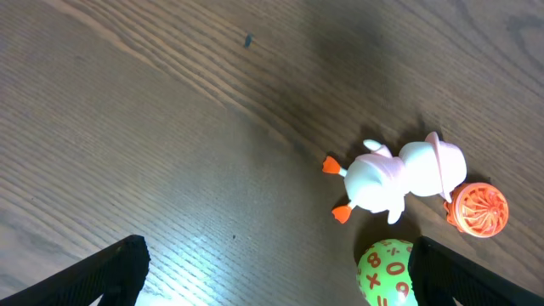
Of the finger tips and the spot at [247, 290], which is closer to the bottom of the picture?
The spot at [247, 290] is closer to the bottom edge than the finger tips.

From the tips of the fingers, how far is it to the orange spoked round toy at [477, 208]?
0.257m from the fingertips.

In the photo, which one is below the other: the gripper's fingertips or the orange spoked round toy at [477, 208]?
In the photo, the gripper's fingertips are below the orange spoked round toy at [477, 208].

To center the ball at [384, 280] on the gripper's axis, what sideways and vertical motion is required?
0.088m to the right and 0.114m down to line up with the ball at [384, 280].

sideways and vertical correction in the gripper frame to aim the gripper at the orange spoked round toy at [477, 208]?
Aligning the claw with the orange spoked round toy at [477, 208] in the end effector's frame takes 0.195m to the right and 0.090m down.

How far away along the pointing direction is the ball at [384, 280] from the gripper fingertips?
0.080m or so.

